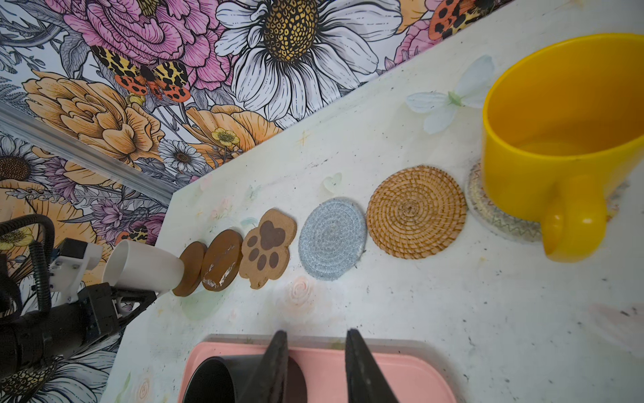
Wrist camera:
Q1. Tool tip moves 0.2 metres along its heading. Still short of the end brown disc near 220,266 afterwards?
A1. yep

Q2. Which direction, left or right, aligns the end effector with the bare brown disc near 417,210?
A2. Right, judging by the image.

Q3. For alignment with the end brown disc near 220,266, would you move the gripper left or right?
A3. Left, I think.

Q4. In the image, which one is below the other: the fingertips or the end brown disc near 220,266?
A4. In the image, the fingertips are below the end brown disc near 220,266.

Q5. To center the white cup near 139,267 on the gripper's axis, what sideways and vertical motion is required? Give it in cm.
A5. In the gripper frame, pointing the fingers straight at the white cup near 139,267 calls for a shift of 28.0 centimetres to the left and 14.9 centimetres down.

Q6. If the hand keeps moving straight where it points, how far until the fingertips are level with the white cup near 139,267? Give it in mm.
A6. Looks like 230 millimetres.

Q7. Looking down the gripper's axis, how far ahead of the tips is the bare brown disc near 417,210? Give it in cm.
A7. Close to 16.8 centimetres.

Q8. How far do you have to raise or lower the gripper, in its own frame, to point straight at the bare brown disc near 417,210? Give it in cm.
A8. Move the gripper 2.6 centimetres down.

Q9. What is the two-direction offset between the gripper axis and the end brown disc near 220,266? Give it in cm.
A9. It's 17.1 centimetres to the left and 18.1 centimetres down in the gripper's frame.

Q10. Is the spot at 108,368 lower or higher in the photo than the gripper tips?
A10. In the photo, the spot at 108,368 appears lower than the gripper tips.

